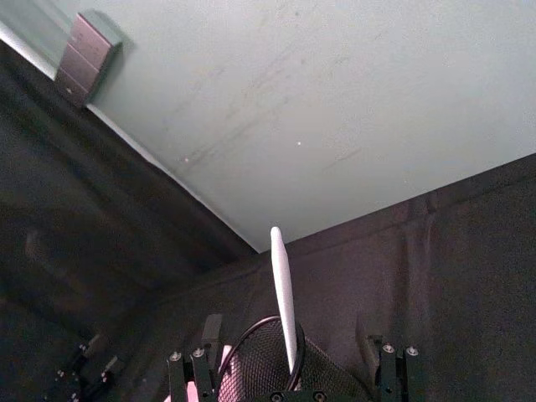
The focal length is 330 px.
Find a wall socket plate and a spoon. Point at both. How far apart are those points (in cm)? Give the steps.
Wall socket plate: pixel (88, 54), depth ≈ 76.6 cm
Spoon: pixel (285, 311), depth ≈ 21.0 cm
Gap across the image ≈ 59.8 cm
Depth gap = 76.6 - 21.0 = 55.6 cm
Distance = √(gap across the image² + depth gap²) = √(59.8² + 55.6²) = 81.7 cm
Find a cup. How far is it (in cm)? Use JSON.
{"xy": [268, 364], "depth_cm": 28.0}
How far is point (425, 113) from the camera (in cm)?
64.5
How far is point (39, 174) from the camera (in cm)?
87.1
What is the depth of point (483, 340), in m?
0.252
